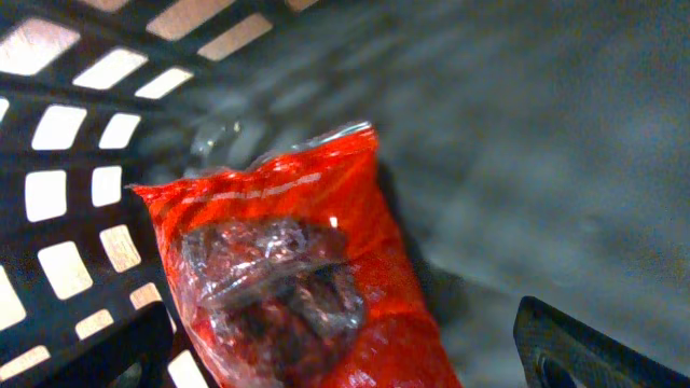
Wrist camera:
What's the camera's distance to pixel (79, 132)? (in mm) Answer: As far as I can tell, pixel (79, 132) is 124 mm from the camera.
At what distance from the camera does pixel (605, 213) appear? (in mm) Answer: In this image, the depth of pixel (605, 213) is roughly 130 mm.
Is pixel (501, 346) less than 110 mm away from where the picture was taken? Yes or no? Answer: no
How much farther off is pixel (342, 294) than pixel (64, 78)? (in mm) Answer: How much farther pixel (342, 294) is than pixel (64, 78) from the camera: 32 mm.
